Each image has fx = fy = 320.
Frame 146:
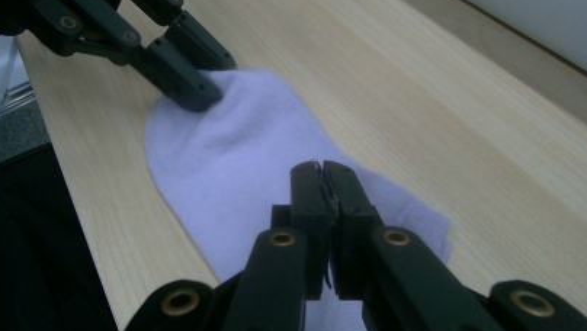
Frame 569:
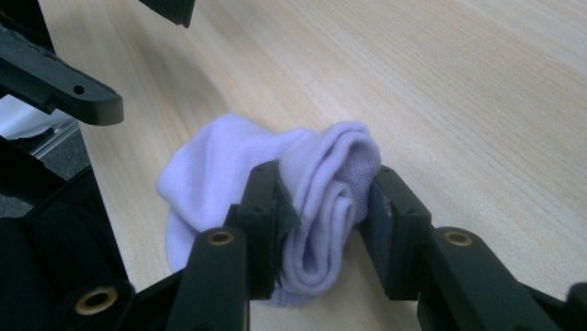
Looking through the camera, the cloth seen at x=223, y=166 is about 10 centimeters away.
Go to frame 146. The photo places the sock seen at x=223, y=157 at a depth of 16 centimeters.
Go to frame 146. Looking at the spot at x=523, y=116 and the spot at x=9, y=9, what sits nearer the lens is the spot at x=9, y=9.
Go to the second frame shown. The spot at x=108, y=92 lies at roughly 10 centimeters from the camera.
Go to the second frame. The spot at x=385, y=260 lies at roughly 8 centimeters from the camera.
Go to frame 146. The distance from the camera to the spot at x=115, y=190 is 16 centimeters.
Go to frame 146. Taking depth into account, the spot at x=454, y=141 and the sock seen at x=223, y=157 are 12 centimeters apart.
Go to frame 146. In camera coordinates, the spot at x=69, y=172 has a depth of 16 centimeters.
